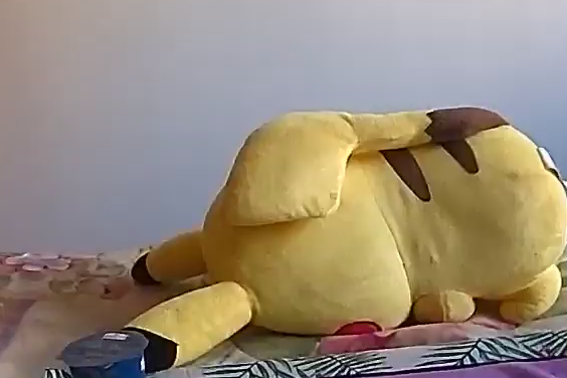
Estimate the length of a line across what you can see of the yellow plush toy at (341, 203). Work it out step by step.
True span ≈ 21.3 cm
Endpoints: (330, 113), (357, 321)
Span in the image = √((357 − 330)² + (321 − 113)²) = 210 px
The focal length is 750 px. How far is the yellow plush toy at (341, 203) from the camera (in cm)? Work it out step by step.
Depth = focal length × true span / span in the image = 750 × 21.3 / 210 = 76.1 cm
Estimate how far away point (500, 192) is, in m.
0.744
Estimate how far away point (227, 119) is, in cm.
172.8
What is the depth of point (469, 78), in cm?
172.0
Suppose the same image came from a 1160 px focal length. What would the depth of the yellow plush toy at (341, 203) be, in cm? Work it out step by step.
Depth = focal length × true span / span in the image = 1160 × 21.3 / 210 = 117.7 cm
